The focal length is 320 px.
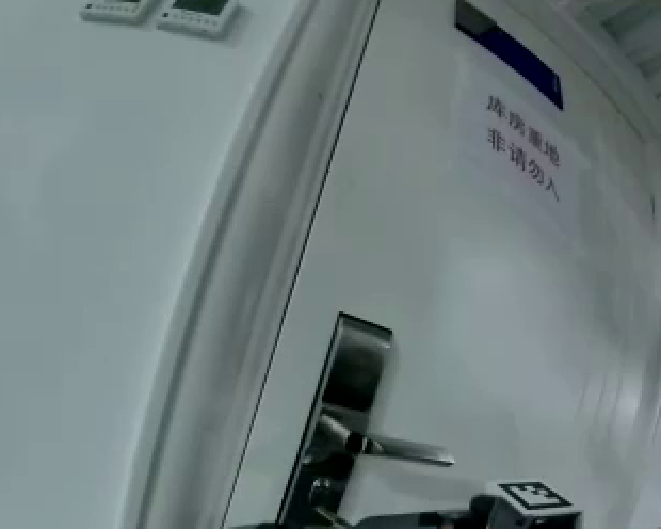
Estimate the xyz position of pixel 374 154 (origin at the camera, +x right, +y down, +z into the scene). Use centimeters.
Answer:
(5.8, -14.4, 44.1)

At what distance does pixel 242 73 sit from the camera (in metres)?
0.383

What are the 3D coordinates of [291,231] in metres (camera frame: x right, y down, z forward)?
(-0.043, -0.037, 0.368)

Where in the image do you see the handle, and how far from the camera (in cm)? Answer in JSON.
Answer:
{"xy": [391, 453], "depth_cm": 28.5}

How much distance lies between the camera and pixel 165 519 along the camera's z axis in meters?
0.227

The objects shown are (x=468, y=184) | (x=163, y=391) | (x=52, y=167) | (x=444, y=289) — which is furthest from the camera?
(x=468, y=184)

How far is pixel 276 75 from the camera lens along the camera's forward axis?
0.382m

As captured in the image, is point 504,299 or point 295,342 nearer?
point 295,342

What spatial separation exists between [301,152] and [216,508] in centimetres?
42.1

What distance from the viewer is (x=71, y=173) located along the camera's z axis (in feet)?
0.958

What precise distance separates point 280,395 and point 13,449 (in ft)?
0.977

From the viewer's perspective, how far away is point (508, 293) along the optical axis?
1.558 feet

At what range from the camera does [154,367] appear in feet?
0.859

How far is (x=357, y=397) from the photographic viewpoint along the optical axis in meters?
0.347

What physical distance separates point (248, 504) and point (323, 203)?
0.361 m

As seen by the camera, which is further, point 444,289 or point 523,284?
point 523,284

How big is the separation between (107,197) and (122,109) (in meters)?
0.116

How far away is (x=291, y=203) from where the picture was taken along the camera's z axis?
373mm
